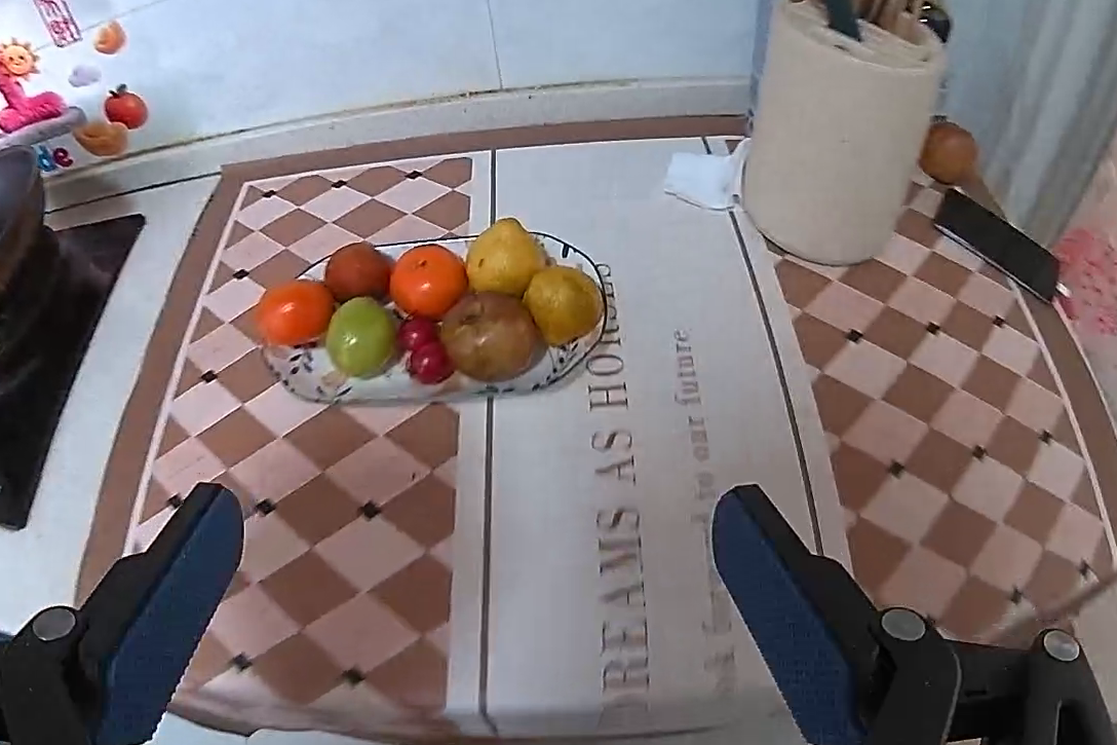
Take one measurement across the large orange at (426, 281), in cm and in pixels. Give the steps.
Physical span ≈ 6.0 cm
Edges: (399, 308), (454, 254)
Span in the image = sqrt((454 - 399)^2 + (308 - 254)^2) = 77 px
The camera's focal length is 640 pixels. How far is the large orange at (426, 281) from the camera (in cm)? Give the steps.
Depth = focal length * physical span / span in the image = 640 * 6.0 / 77 = 49.9 cm
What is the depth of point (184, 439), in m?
0.484
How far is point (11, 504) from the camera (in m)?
0.456
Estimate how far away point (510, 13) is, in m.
0.572
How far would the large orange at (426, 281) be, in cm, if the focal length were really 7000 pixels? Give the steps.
Depth = focal length * physical span / span in the image = 7000 * 6.0 / 77 = 545.5 cm
